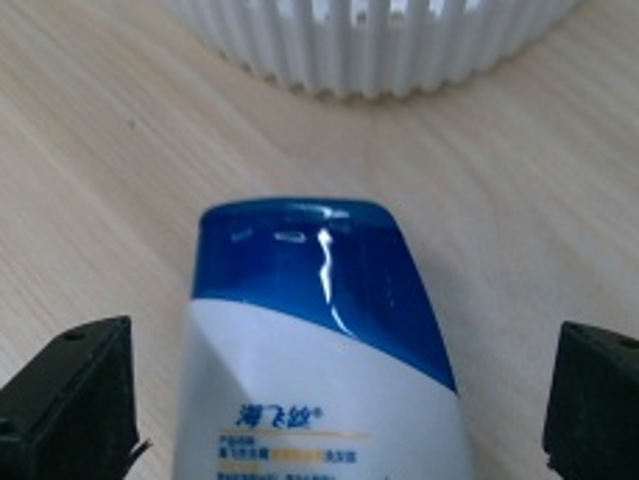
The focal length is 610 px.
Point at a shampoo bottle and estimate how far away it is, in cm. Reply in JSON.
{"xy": [325, 447], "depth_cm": 10.1}
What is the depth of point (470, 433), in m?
0.134
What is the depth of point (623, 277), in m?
0.140
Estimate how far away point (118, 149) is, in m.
0.161
